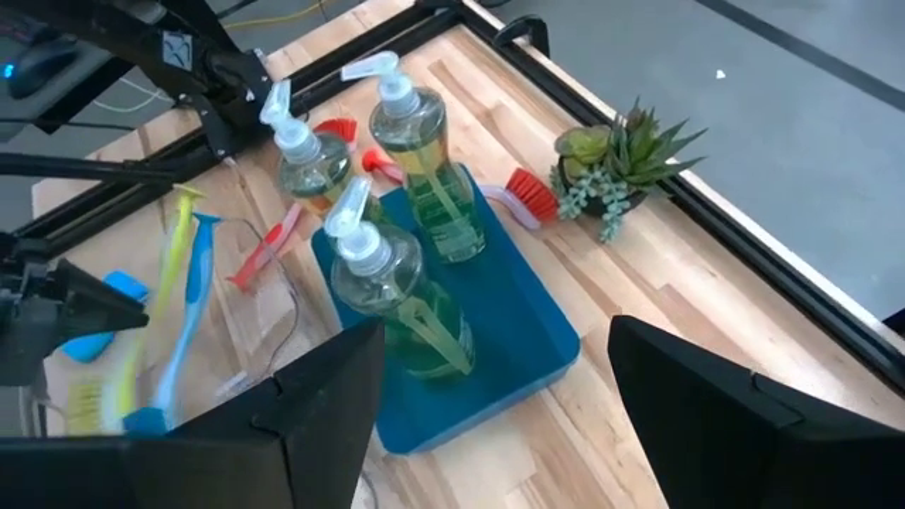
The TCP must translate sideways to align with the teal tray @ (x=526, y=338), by 5.3 centimetres right.
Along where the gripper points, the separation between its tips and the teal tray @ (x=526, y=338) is 29.9 centimetres.
